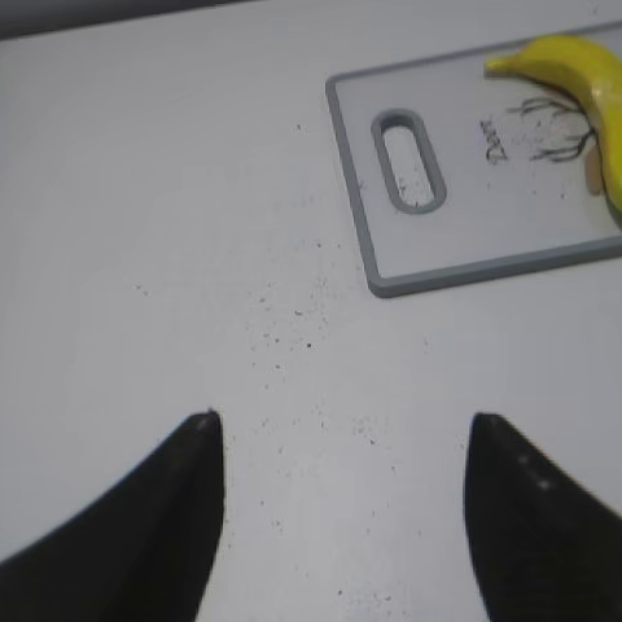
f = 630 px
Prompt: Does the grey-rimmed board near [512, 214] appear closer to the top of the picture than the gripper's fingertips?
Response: Yes.

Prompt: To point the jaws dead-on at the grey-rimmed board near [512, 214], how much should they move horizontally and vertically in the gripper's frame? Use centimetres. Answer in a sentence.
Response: To line the gripper up with the grey-rimmed board near [512, 214] in its own frame, it should move 12 cm to the right and 3 cm down.

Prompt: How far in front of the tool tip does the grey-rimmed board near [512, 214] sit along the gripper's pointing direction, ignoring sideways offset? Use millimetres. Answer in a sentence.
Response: Projected onto the approach axis, the distance from the fingertips to the grey-rimmed board near [512, 214] comes to 319 mm.

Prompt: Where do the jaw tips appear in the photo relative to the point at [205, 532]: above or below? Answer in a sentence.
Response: The jaw tips appear above the point at [205, 532] in the photo.

